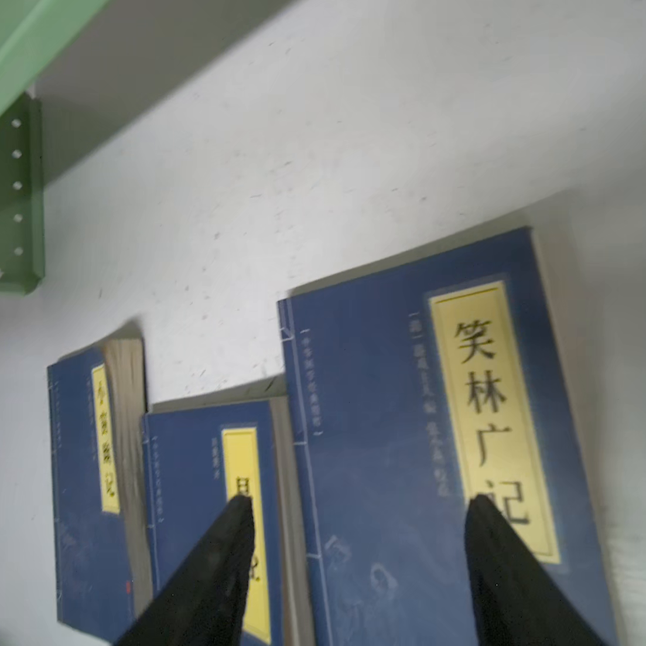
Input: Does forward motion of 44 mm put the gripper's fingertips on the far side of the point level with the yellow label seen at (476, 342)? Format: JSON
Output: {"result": false}
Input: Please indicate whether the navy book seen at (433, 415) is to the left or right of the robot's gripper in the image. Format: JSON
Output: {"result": "right"}
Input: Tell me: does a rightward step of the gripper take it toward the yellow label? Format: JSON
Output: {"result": true}
